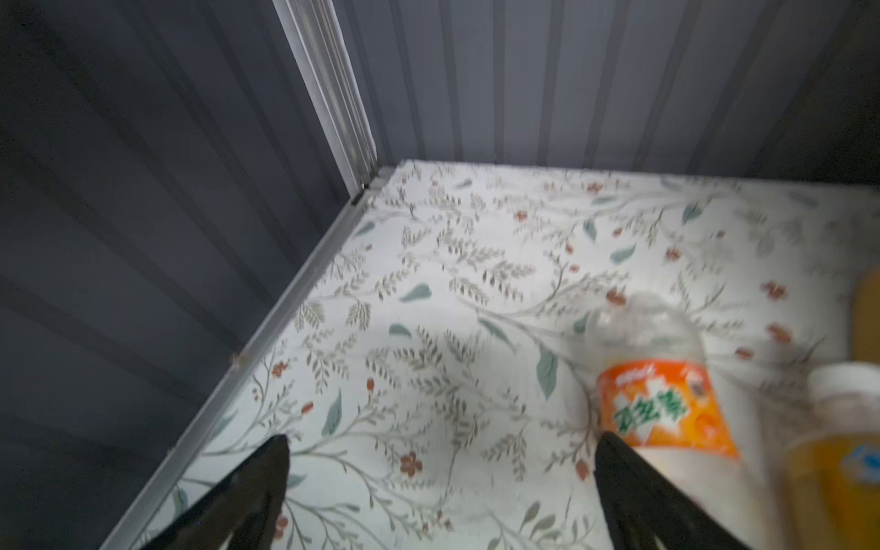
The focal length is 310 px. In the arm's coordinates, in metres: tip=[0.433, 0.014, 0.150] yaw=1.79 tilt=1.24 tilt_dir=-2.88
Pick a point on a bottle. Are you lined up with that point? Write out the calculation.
Bottle: pixel (661, 409)
Spot straight below the gripper: (464, 523)
Error right in the picture ~ 0.104 m
Error up in the picture ~ 0.032 m
Picture right, in the arm's axes = (cos(yaw), sin(yaw)) = (cos(1.79), sin(1.79)) = (-0.217, 0.976)
Picture up, in the arm's axes = (-sin(yaw), cos(yaw)) = (-0.976, -0.217)
Move = error right * picture right + error up * picture up = 0.104 * (-0.217, 0.976) + 0.032 * (-0.976, -0.217) = (-0.054, 0.095) m
New position = tip + move = (0.433, 0.014) + (-0.054, 0.095) = (0.379, 0.109) m
Length of the move = sqrt((-0.054)**2 + 0.095**2) = 0.109 m
Lined up (within 0.02 m)? 0.109 >= 0.02, so no
